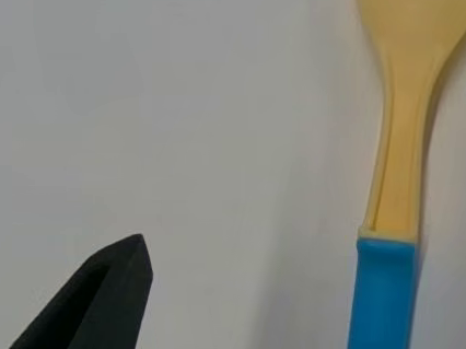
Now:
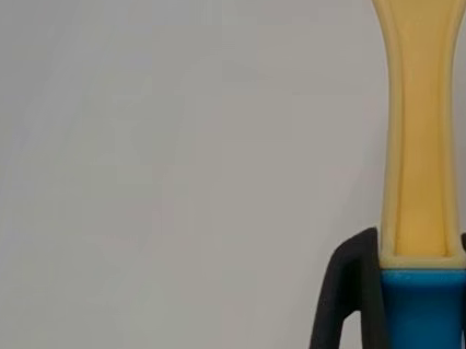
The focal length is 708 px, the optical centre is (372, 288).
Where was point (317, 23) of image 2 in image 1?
[68, 245]
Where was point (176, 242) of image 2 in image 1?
out of view
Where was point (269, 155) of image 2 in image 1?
out of view
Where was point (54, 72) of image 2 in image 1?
out of view
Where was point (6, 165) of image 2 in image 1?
out of view
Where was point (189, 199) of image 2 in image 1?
out of view
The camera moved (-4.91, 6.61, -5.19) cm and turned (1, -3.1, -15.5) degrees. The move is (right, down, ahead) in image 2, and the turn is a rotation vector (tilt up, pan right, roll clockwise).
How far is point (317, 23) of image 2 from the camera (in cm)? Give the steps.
Same point in image 1: (68, 245)
Lens distortion: small
Without the rotation = (68, 245) rotated by (-1, 3.1, 15.5) degrees = (133, 185)
Disparity in x = 133 − 317 = -184 px
Pixels from centre = 133 − 372 = -239 px
Depth = (focal length × move right − pixels from centre × move ahead) / disparity = (708 × (-4.91) − (-239) × (-5.19)) / (-184) = (-3476.28 − 1240.41) / (-184) = -4716.69 / (-184) = 25.6 cm
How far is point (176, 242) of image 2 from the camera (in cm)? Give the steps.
Same point in image 1: out of view, so can't triangulate
Depth by eye ≈ 25.1 cm
